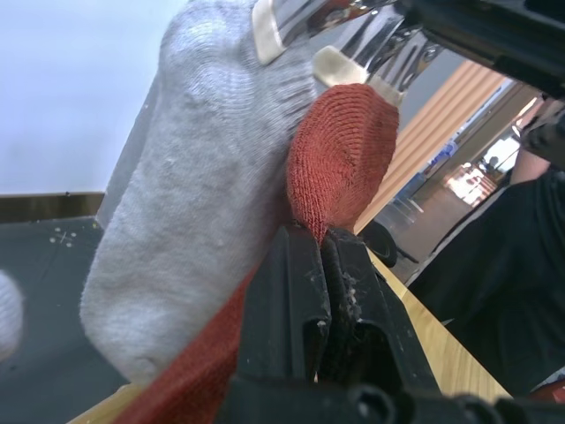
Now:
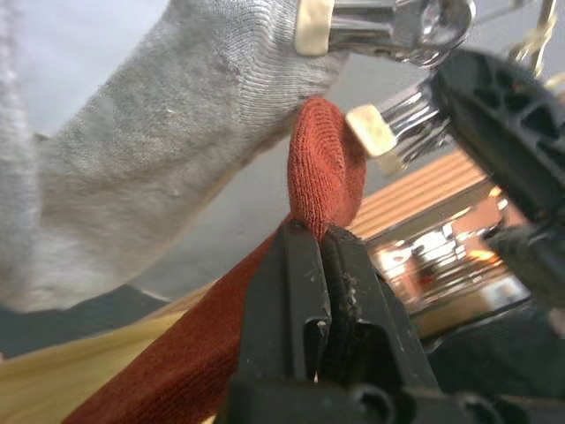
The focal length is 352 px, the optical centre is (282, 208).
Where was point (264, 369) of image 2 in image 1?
on the gripper
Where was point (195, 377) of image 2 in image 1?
on the gripper
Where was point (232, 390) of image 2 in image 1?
on the gripper
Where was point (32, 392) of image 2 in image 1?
out of view
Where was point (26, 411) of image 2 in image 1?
out of view
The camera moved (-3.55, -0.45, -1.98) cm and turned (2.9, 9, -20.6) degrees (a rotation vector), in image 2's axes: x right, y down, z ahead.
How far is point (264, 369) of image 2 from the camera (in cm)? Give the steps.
Same point in image 1: it moves with the camera, so can't triangulate
Depth by eye ≈ 5.6 cm
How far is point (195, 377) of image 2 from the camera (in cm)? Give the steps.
Same point in image 1: it moves with the camera, so can't triangulate
Depth by eye ≈ 8.3 cm
